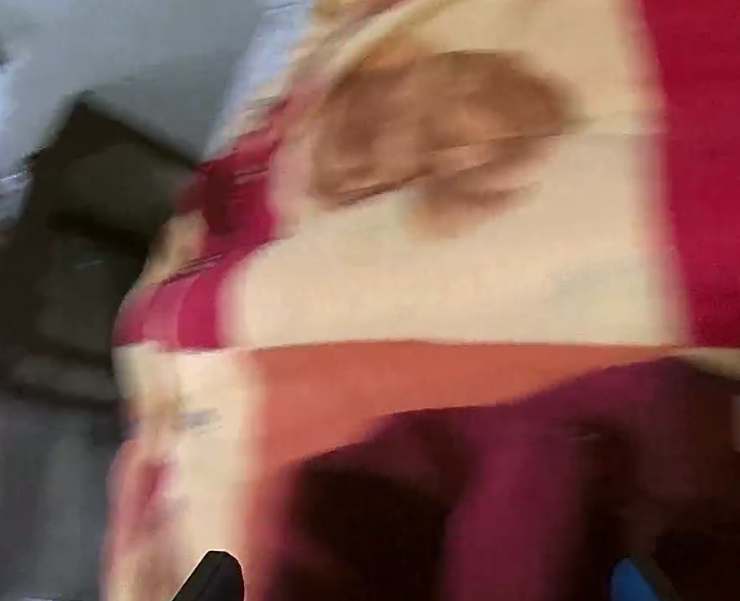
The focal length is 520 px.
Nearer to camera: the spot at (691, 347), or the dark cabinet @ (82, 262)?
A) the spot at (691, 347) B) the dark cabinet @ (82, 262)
A) the spot at (691, 347)
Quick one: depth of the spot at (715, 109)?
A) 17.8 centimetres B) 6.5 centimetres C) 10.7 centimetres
A) 17.8 centimetres
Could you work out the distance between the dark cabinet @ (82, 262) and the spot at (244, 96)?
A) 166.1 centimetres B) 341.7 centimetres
A) 166.1 centimetres
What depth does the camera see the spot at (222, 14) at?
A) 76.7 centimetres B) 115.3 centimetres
B) 115.3 centimetres
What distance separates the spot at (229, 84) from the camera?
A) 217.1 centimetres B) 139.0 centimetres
B) 139.0 centimetres
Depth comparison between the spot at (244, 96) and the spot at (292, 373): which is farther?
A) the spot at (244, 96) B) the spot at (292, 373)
A) the spot at (244, 96)
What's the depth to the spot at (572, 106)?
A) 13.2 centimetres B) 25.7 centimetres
B) 25.7 centimetres
